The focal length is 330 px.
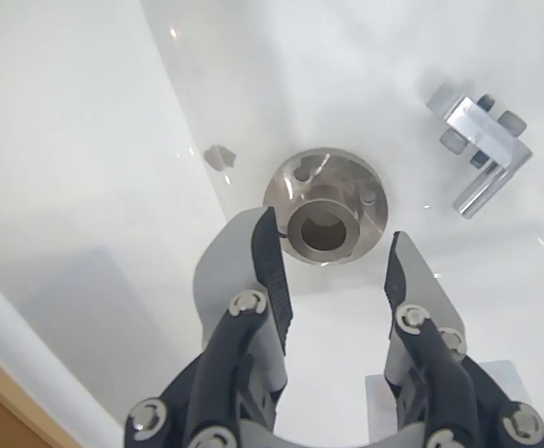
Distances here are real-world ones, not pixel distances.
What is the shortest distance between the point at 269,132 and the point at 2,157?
144mm

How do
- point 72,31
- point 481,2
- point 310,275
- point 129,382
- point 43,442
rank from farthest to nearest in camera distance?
point 43,442 > point 129,382 > point 310,275 > point 72,31 > point 481,2

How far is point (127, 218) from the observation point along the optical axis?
0.595ft

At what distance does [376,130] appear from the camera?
142mm

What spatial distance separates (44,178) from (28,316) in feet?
0.389

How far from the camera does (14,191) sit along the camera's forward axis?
0.618 feet

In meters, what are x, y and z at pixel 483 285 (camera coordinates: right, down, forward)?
(0.118, 0.034, 0.167)

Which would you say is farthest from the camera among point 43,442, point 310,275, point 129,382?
point 43,442

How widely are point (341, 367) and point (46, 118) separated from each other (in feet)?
0.713

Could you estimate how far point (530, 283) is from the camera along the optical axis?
162 mm

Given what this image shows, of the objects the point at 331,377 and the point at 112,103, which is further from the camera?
the point at 331,377

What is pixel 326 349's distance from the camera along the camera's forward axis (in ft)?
0.667

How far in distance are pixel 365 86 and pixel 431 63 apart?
27 millimetres

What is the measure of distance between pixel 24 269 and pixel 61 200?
0.226ft

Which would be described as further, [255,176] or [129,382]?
[129,382]

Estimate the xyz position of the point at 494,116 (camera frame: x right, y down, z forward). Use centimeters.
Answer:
(9.3, -4.6, 12.7)

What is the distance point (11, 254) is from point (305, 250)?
192mm

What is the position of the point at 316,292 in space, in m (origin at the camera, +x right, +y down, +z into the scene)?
(0.025, 0.039, 0.184)

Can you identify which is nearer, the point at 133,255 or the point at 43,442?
the point at 133,255

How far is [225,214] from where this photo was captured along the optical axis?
172 millimetres

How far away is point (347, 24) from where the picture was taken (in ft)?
0.408

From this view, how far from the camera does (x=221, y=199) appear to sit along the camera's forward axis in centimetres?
16.9

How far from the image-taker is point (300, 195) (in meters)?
0.146
